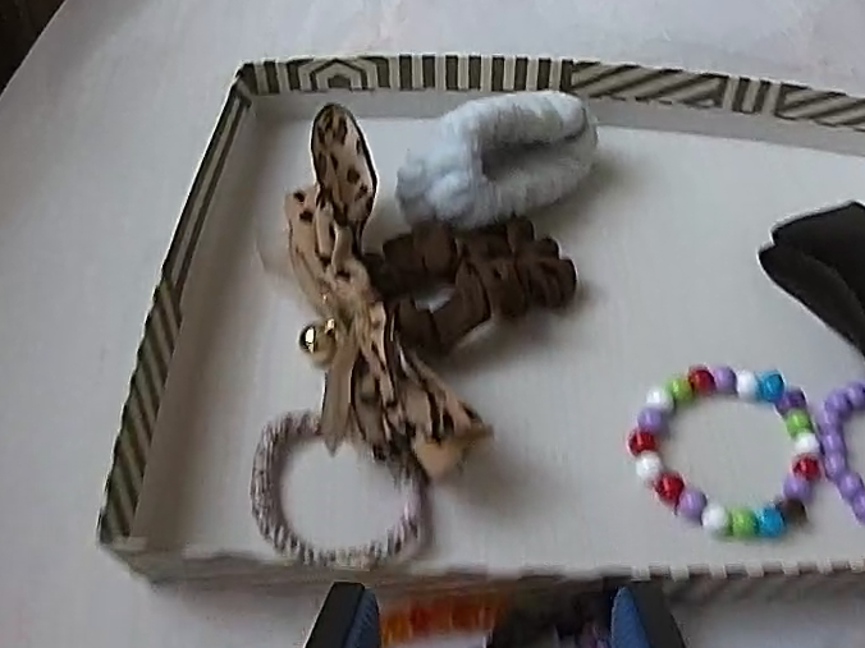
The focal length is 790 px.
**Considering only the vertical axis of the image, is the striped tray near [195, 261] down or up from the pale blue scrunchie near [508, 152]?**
down

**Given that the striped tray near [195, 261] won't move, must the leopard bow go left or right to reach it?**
left

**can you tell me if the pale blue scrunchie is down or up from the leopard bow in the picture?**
up

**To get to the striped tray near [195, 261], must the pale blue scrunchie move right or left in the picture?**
left

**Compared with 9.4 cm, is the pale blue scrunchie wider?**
no

